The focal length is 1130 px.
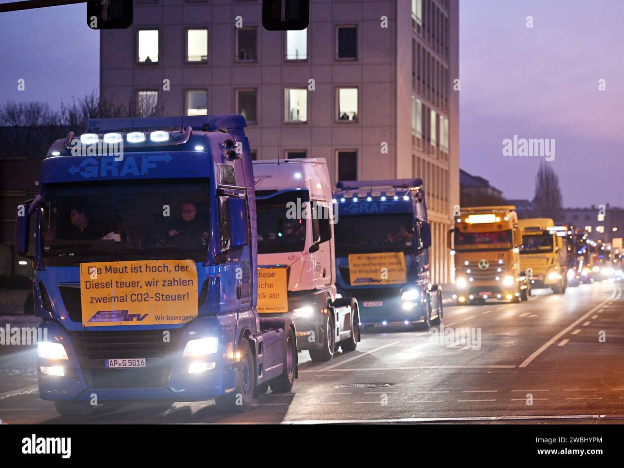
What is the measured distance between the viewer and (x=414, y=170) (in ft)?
235

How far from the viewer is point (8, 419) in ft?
42.5

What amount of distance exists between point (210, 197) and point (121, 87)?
2150 inches

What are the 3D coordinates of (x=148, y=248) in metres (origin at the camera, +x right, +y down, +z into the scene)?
(-1.75, 0.15, 12.10)

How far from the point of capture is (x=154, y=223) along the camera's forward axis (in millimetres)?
12180

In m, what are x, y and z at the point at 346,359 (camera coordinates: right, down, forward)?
(0.62, 2.27, 20.33)

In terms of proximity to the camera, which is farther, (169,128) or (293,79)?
(293,79)

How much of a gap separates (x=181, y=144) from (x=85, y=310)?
2096 mm

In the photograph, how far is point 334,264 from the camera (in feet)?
68.0

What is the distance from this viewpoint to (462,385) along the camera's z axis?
15.4 metres

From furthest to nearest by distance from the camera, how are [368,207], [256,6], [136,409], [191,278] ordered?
[256,6] > [368,207] > [136,409] > [191,278]

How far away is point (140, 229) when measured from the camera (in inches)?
478

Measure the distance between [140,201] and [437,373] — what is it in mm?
6753

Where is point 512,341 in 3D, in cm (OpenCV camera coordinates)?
(431, 231, 2425)

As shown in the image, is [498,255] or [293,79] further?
[293,79]

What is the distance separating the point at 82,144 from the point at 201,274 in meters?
2.19

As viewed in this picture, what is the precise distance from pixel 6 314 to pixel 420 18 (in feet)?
154

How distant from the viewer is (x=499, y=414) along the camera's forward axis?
482 inches

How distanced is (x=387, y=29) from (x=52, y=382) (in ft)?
180

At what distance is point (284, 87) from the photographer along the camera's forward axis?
214 feet

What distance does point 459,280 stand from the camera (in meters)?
43.7

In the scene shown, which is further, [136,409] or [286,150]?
[286,150]

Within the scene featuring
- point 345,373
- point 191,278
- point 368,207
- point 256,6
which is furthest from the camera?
point 256,6
